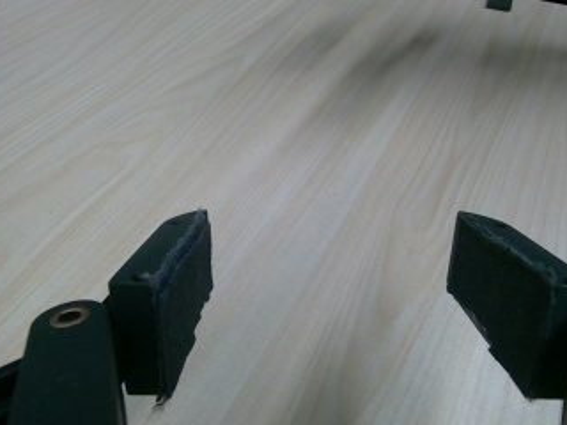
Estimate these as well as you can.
Tell me how far into the scene pixel <385, 390> sits, measured from the camera. Use a full sentence. Answer: The camera is separated from pixel <385, 390> by 5.6 inches.
distance from camera to pixel <287, 181>? Use a full sentence. Answer: Seen from the camera, pixel <287, 181> lies at a depth of 8.2 inches.
Which is at a greater distance from the camera, pixel <27, 38> or pixel <156, 89>? Use a full sentence. Answer: For pixel <27, 38> versus pixel <156, 89>, the deeper object is pixel <27, 38>.
How far into the scene is pixel <410, 39>, counting from the camera? Use a full sentence. Answer: Pixel <410, 39> is at a depth of 11.8 inches.
If you stretched a string from pixel <156, 89> straight to pixel <287, 181>, how long would it be? Use a full sentence. Answer: Measured in 3D, the distance from pixel <156, 89> to pixel <287, 181> is 4.9 inches.
How far from the camera would you say pixel <172, 22> is? Use a full sentence. Answer: The distance from the camera to pixel <172, 22> is 12.8 inches.
Tell me if pixel <16, 92> is nearer to the camera than 30 inches. Answer: yes
